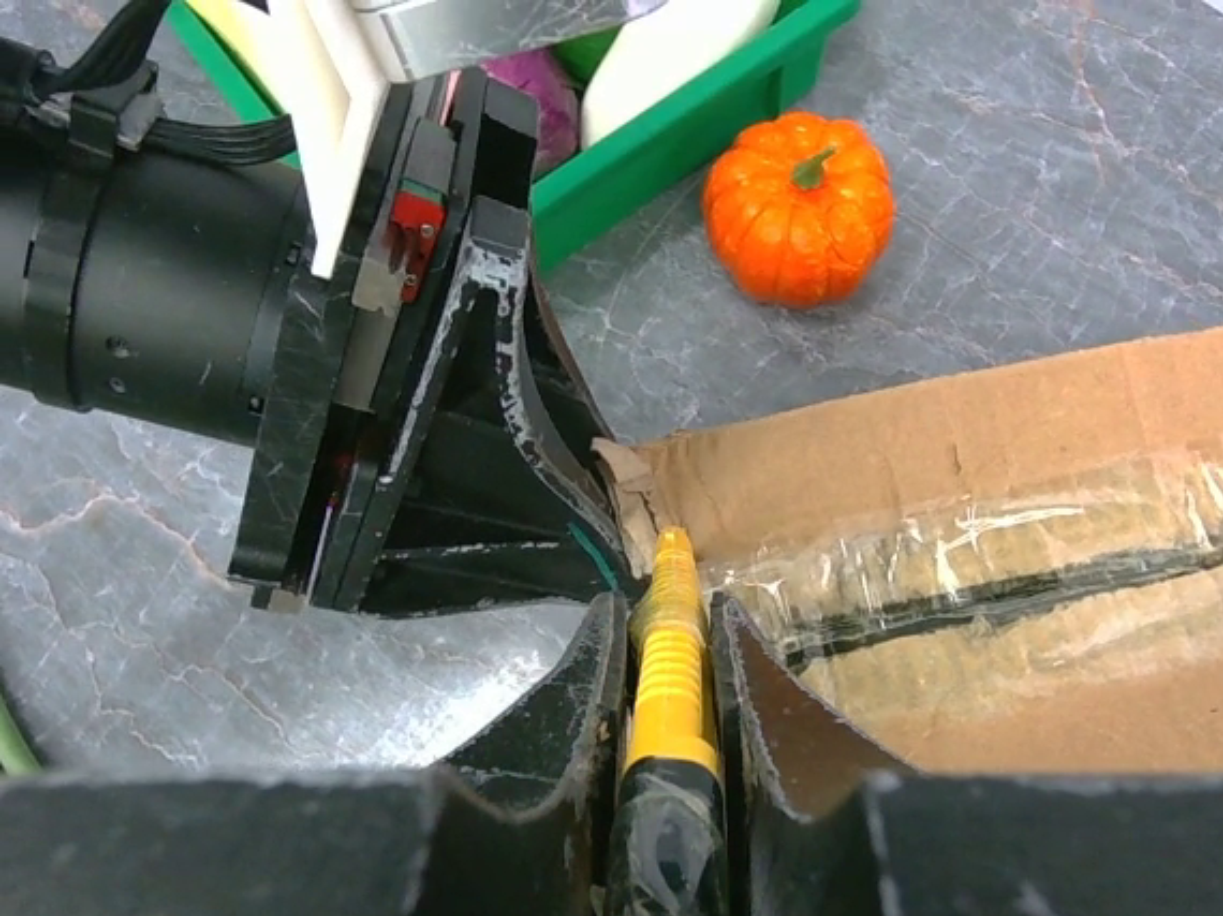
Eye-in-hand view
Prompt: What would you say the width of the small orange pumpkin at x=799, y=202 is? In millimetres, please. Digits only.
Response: 76

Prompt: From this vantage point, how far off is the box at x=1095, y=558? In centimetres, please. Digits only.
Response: 20.8

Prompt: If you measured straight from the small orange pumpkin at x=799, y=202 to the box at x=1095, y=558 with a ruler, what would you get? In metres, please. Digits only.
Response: 0.189

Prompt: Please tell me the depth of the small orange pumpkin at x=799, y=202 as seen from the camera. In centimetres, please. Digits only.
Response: 32.9

